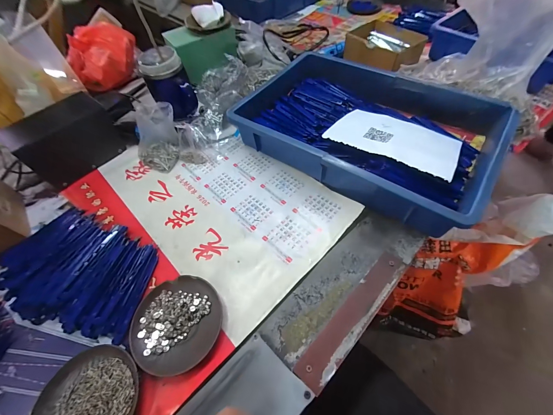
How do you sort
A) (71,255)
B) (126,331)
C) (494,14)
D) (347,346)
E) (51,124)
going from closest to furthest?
(347,346) < (126,331) < (71,255) < (494,14) < (51,124)

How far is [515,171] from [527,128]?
116.6 cm

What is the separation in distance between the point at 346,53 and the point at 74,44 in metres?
0.67

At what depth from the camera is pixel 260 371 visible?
0.947ft

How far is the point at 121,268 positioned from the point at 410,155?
0.48m

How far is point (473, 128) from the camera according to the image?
1.522 feet

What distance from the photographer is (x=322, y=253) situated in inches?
14.50

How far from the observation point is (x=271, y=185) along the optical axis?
457mm

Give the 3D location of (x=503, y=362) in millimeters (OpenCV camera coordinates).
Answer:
(753, 514, 813)

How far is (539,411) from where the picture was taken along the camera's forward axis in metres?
0.74

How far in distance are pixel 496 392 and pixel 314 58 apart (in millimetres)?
1135

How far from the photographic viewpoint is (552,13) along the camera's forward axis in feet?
1.24

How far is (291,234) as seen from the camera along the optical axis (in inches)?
15.48

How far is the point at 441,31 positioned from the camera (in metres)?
0.60

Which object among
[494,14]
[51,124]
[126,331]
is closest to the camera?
[126,331]

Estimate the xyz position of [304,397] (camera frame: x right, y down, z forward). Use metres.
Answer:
(0.031, 0.208, 0.269)

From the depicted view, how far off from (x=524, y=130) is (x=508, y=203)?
0.21 metres

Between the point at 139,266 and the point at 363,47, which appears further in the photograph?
the point at 363,47

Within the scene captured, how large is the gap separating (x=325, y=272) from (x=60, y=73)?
880 millimetres

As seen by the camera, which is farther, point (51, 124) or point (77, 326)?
point (51, 124)

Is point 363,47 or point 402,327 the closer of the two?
point 363,47

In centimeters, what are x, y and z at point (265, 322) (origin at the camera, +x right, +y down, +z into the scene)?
(-1.4, 15.1, 32.4)

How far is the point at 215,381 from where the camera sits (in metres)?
0.29
